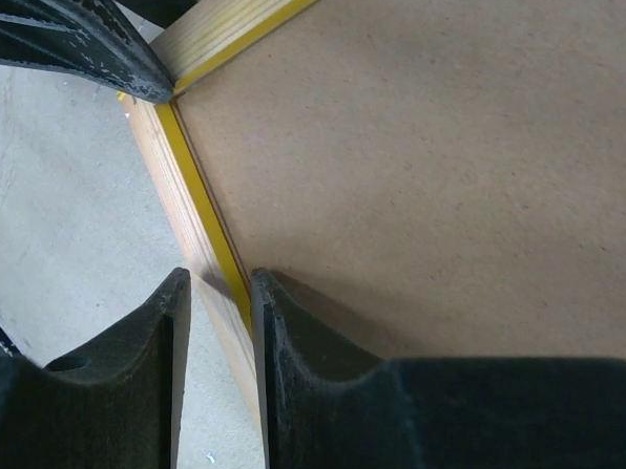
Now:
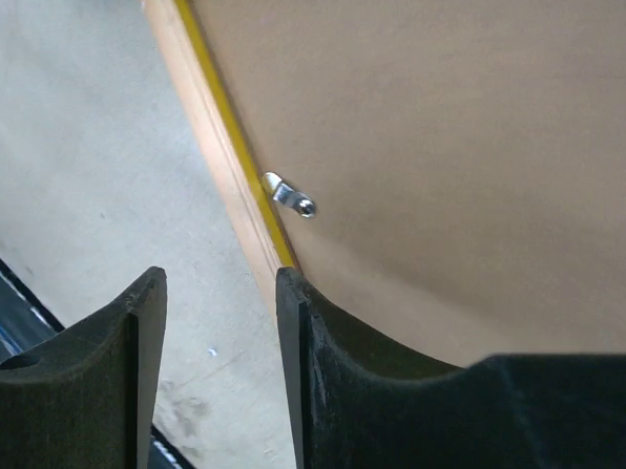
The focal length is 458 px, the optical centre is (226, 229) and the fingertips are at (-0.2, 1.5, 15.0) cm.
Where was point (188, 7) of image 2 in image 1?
[175, 120]
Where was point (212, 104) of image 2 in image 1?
[198, 221]
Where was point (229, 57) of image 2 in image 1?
[217, 171]
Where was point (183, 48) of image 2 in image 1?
[168, 163]
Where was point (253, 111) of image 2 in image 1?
[244, 230]
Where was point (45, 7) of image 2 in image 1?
[39, 95]
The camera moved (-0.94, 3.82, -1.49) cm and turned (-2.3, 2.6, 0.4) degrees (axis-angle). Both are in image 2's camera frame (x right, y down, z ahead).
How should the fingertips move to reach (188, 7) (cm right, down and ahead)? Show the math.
Match in image 1: (175, 120)
Lens distortion: small
Corrected for the turn = (175, 120) rotated by (2.3, -2.6, -0.4) degrees = (152, 100)
Parallax in y = 100 - 7 = 93 px
Pixels from centre = 100 - 229 = -129 px
Depth = (focal length * move down - pixels from centre * move ahead) / parallax = (458 * 3.82 - (-129) * (-1.49)) / 93 = (1749.56 - 192.21) / 93 = 1557.35 / 93 = 16.7 cm
Right of the camera = (x - centre x) * depth / focal length = (188 - 226) * 16.7 / 458 = -1.4 cm
Down from the camera = (y - centre y) * depth / focal length = (7 - 229) * 16.7 / 458 = -8.1 cm
Offset = (right, down, depth) - fingertips = (-1.4, -8.1, 16.7) - (-0.2, 1.5, 15.0) = (-1.2, -9.6, 1.7) cm
Between the fingers? no
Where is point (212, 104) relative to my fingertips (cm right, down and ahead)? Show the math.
Match in image 1: (198, 221)
Lens distortion: small
Corrected for the turn = (198, 221) rotated by (2.3, -2.6, -0.4) degrees = (177, 203)
Parallax in y = 203 - 104 = 99 px
Pixels from centre = 203 - 229 = -26 px
Depth = (focal length * move down - pixels from centre * move ahead) / parallax = (458 * 3.82 - (-26) * (-1.49)) / 99 = (1749.56 - 38.74) / 99 = 1710.82 / 99 = 17.3 cm
Right of the camera = (x - centre x) * depth / focal length = (212 - 226) * 17.3 / 458 = -0.5 cm
Down from the camera = (y - centre y) * depth / focal length = (104 - 229) * 17.3 / 458 = -4.7 cm
Offset = (right, down, depth) - fingertips = (-0.5, -4.7, 17.3) - (-0.2, 1.5, 15.0) = (-0.3, -6.2, 2.3) cm
Between the fingers? no
